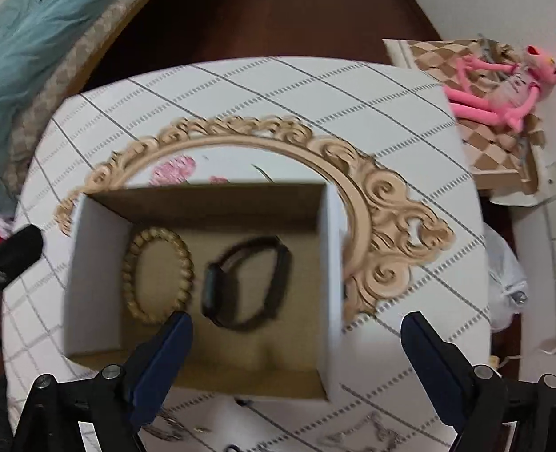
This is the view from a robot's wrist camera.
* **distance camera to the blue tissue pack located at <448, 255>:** Blue tissue pack not visible.
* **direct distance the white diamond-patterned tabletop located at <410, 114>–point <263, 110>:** 15.2 centimeters.
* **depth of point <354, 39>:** 92.2 centimeters.
